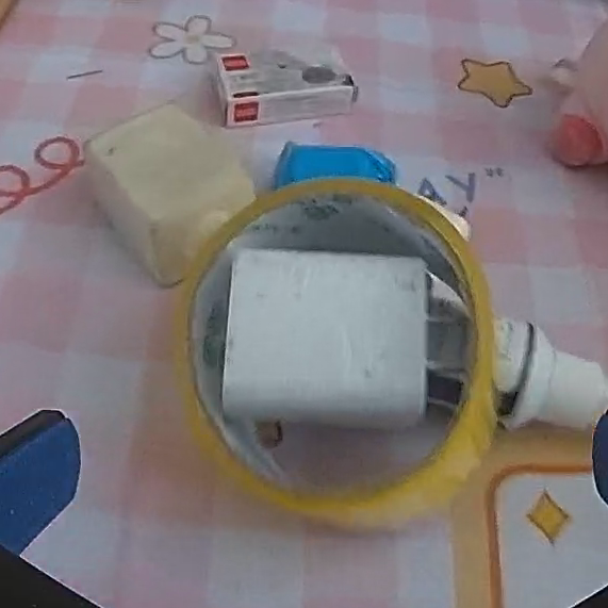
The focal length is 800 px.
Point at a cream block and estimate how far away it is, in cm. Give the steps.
Location: (164, 193)
Opposite edges: (111, 226), (232, 146)
Apparent size = √((232 − 111)² + (226 − 146)²) = 145 px
Real size ≈ 4.9 cm
Distance from the camera = focal length × real size ÷ apparent size = 800 × 4.9 ÷ 145 = 27.0 cm
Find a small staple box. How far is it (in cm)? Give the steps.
Location: (281, 84)
Opposite edges: (216, 92), (352, 80)
Apparent size = √((352 − 216)² + (92 − 80)²) = 137 px
Real size ≈ 5.6 cm
Distance from the camera = focal length × real size ÷ apparent size = 800 × 5.6 ÷ 137 = 32.7 cm
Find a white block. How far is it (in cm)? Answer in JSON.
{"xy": [325, 341], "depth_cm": 19.5}
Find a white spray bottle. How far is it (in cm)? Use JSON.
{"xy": [551, 388], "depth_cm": 22.9}
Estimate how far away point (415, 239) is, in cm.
20.5
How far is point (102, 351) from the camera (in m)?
0.24
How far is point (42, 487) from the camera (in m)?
0.12
